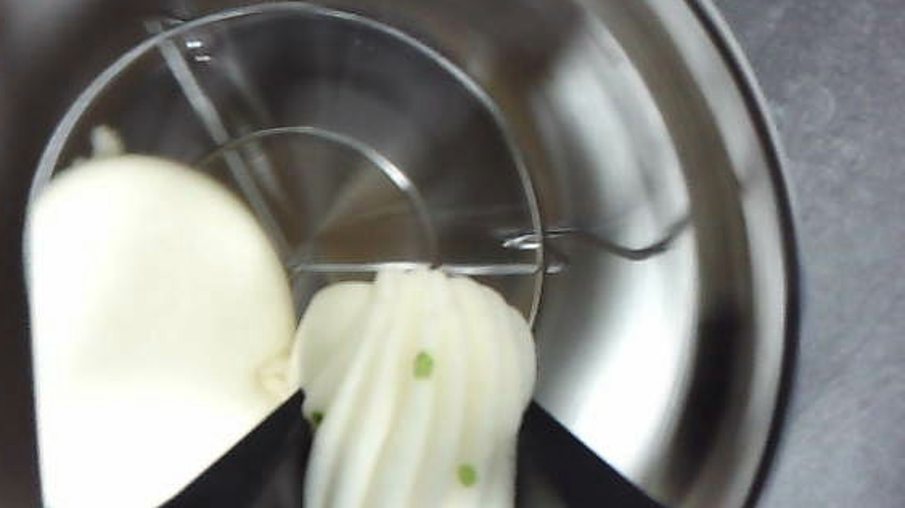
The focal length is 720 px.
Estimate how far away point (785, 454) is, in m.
0.26
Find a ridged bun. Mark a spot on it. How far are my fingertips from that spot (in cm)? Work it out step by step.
Where the fingertips would meet: at (409, 411), depth ≈ 12.3 cm
Ridged bun: at (415, 458), depth ≈ 9.9 cm
Ahead = object depth − fingertip depth = 9.9 − 12.3 = -2.4 cm
Right of the fingertips ≈ 0.1 cm
Down from the fingertips ≈ 0.1 cm
Distance = √(ahead² + right² + down²) = √((-2.4)² + 0.1² + 0.1²) = 2.4 cm
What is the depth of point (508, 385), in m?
0.11
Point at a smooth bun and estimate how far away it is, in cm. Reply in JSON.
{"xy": [148, 335], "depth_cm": 17.1}
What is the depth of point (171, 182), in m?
0.17
